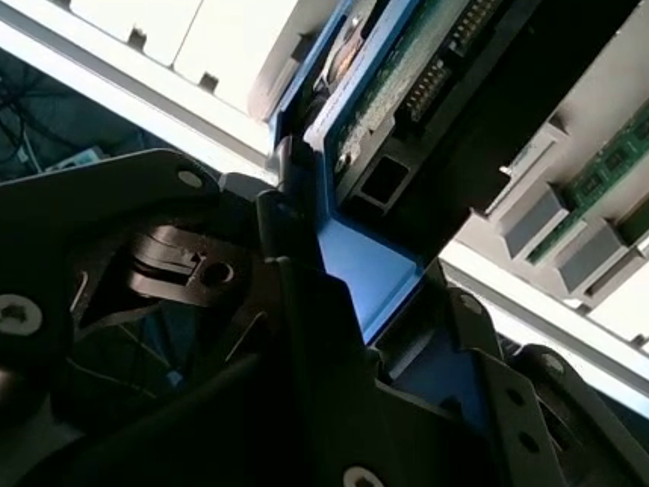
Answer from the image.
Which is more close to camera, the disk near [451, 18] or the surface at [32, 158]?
the disk near [451, 18]
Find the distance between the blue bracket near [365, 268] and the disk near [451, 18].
2.1 inches
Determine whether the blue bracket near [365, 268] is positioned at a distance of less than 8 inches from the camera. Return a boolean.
true
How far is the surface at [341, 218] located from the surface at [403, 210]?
0.5 inches
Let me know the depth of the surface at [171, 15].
11.0 inches
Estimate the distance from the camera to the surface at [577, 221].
11.1 inches
